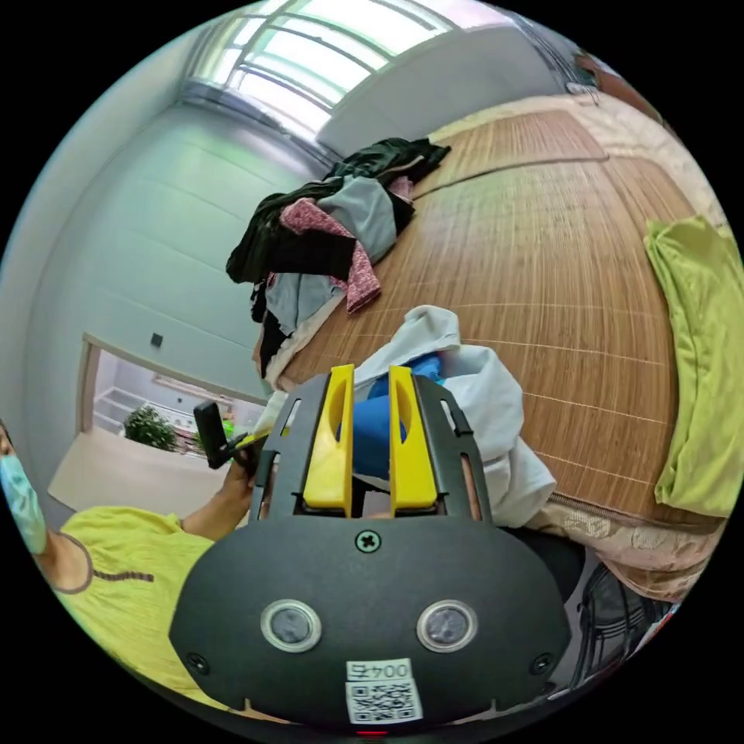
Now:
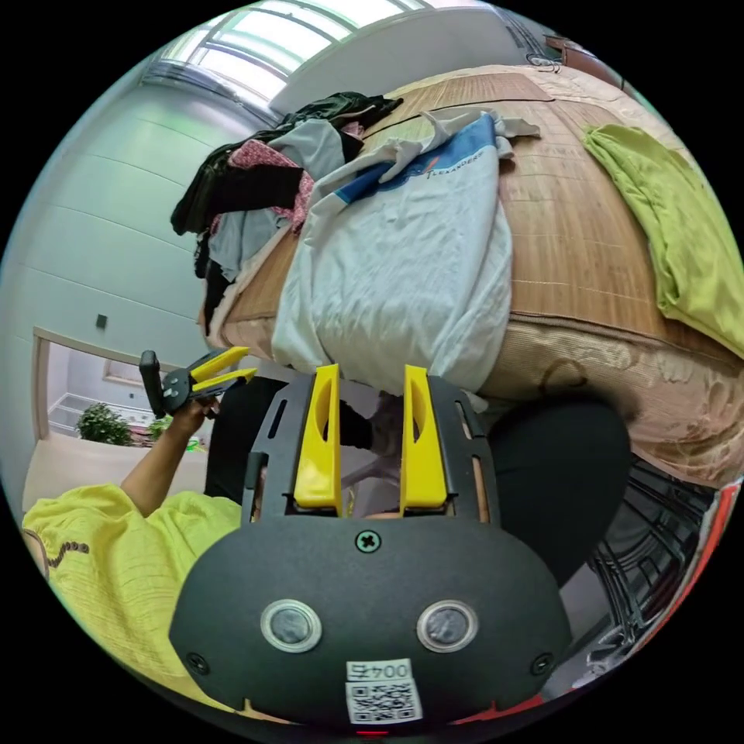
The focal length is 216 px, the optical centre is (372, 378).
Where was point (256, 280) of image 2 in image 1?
[313, 345]
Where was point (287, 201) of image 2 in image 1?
[340, 271]
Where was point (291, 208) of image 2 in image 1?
[345, 281]
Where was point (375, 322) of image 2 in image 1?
hidden
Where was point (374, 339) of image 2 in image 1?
hidden
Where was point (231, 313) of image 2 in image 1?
[288, 368]
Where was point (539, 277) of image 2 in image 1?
[559, 453]
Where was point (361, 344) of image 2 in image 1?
hidden
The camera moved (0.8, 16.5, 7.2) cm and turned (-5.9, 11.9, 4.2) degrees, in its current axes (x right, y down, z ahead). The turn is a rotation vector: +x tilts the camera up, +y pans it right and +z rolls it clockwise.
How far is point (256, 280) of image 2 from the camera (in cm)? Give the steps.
Same point in image 1: (313, 345)
Lens distortion: too large to triangulate
Depth by eye ≈ 65.8 cm
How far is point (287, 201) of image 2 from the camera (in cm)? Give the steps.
Same point in image 1: (340, 271)
Lens distortion: too large to triangulate
Depth by eye ≈ 55.0 cm
